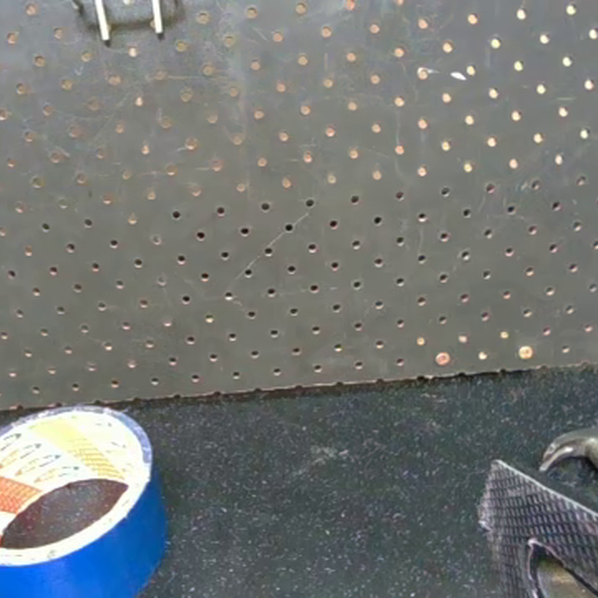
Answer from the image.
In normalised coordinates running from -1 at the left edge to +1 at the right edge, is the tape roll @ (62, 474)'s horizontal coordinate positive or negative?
negative
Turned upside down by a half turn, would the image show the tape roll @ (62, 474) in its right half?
yes
